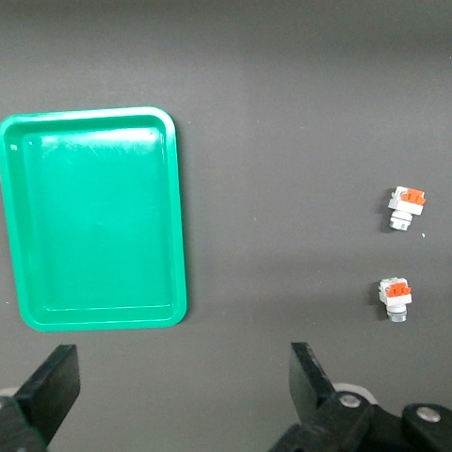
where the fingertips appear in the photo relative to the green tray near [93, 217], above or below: Below.
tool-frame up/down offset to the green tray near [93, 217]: Up: 4.7 centimetres.
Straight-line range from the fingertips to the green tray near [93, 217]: 44.7 centimetres.
